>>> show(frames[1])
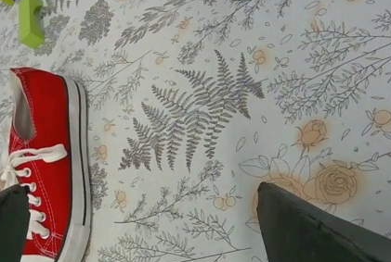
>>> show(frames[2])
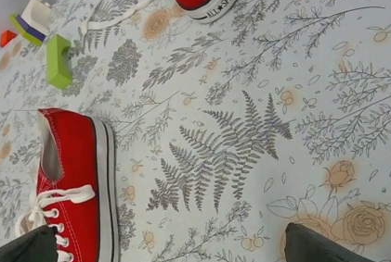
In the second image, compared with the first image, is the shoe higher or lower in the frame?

Lower

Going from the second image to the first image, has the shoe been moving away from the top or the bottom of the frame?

The bottom

